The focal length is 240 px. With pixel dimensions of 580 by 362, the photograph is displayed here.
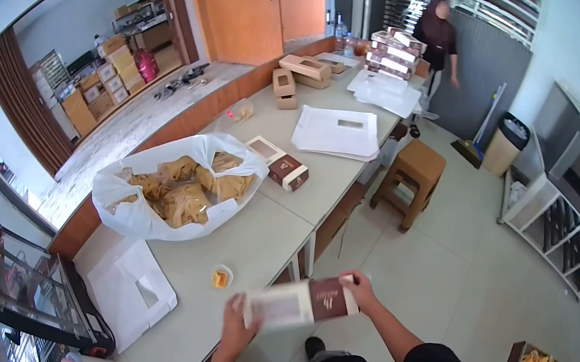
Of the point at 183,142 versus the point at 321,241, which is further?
the point at 321,241

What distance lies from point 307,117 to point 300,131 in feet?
0.399

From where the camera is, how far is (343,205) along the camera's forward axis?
1830 millimetres

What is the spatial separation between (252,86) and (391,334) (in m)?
1.392

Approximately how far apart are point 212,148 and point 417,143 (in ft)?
4.086

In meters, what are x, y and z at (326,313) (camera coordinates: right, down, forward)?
(0.091, 0.320, 0.512)

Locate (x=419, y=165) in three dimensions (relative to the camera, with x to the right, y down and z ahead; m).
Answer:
(0.794, -0.121, 1.326)

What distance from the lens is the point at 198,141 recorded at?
2.695 feet

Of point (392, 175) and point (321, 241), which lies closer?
point (392, 175)

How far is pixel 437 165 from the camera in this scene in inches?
54.36

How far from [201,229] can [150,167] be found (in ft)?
1.000

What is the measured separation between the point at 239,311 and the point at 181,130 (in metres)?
0.916

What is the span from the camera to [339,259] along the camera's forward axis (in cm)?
157.0

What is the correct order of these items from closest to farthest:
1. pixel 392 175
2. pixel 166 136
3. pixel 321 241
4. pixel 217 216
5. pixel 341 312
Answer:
pixel 341 312 < pixel 217 216 < pixel 166 136 < pixel 392 175 < pixel 321 241

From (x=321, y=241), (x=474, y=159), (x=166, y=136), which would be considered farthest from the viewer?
(x=474, y=159)

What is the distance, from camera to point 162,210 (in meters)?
0.793

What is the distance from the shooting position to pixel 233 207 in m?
0.670

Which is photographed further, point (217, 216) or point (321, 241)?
point (321, 241)

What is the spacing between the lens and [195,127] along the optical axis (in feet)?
3.770

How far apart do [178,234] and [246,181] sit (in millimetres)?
295

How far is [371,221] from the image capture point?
5.799ft

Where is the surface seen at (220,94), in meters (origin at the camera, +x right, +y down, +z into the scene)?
(-0.376, -0.482, 1.212)

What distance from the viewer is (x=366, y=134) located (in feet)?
3.614
